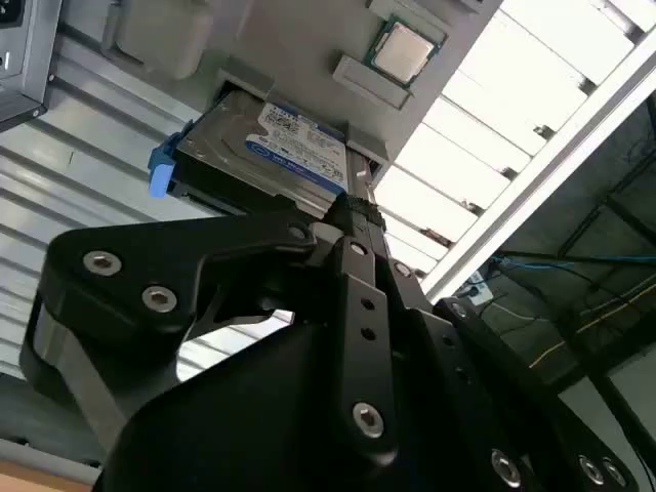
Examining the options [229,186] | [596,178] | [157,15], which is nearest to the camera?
[157,15]

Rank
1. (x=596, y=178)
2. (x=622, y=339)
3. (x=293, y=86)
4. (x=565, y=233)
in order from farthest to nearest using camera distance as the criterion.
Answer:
1. (x=622, y=339)
2. (x=565, y=233)
3. (x=596, y=178)
4. (x=293, y=86)

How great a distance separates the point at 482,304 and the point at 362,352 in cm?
148.6

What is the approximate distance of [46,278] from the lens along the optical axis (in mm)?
71

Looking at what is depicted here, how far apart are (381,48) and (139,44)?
168 millimetres

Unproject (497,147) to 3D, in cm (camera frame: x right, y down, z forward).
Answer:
(13.6, -7.7, 32.2)

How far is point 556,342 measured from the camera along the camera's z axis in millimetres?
1521

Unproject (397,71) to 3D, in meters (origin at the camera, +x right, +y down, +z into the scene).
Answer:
(0.049, -0.118, 0.277)

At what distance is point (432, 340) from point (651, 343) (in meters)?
1.678

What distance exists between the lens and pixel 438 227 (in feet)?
1.188

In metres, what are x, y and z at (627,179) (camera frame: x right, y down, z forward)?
(0.887, -0.189, 1.182)

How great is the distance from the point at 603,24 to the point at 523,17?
0.180 feet

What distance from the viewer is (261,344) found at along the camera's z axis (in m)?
0.078

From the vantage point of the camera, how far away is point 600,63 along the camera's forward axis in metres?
0.285

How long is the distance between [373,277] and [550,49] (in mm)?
268

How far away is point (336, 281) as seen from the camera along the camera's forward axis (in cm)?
10.1

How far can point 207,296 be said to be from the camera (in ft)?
0.316

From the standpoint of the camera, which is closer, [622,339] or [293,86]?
[293,86]

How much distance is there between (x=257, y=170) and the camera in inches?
7.20

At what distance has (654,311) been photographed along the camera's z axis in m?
1.349

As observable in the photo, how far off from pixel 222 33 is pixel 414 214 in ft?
0.675

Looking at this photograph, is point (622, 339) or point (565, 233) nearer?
point (565, 233)

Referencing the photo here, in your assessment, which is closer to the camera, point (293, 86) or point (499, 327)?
point (293, 86)
